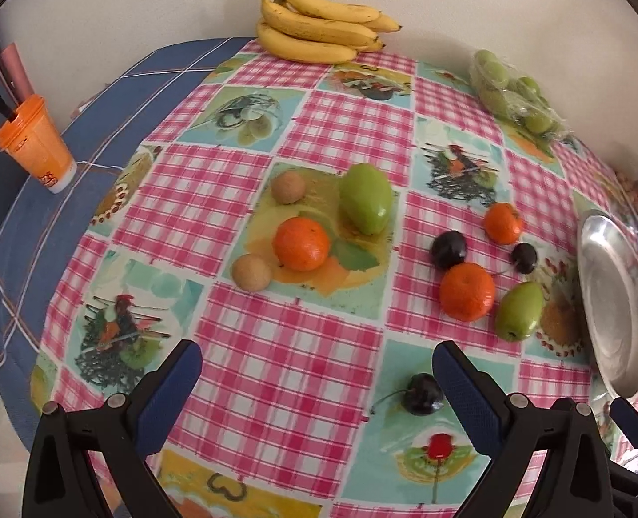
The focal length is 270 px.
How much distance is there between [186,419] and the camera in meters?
0.14

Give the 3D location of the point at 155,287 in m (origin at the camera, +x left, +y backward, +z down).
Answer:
(0.126, -0.183, 0.021)

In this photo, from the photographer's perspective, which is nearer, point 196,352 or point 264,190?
point 196,352

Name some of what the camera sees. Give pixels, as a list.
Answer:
- round desk (108,92)

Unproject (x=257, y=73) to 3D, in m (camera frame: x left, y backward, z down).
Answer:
(0.086, -0.313, -0.261)

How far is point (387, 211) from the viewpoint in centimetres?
19.0

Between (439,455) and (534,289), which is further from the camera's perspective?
(534,289)

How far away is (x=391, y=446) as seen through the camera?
0.14 metres

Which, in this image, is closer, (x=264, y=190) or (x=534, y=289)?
(x=534, y=289)

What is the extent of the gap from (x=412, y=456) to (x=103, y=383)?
0.762ft

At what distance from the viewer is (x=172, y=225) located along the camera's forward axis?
207mm

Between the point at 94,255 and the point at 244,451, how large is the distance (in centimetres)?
21.4

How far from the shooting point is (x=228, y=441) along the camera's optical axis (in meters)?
0.14

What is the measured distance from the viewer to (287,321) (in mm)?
177

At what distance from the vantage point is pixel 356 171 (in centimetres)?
19.3

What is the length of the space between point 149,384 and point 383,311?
0.15 metres

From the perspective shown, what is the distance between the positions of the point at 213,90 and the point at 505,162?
37.8 centimetres

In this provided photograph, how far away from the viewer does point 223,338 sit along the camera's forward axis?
0.17m
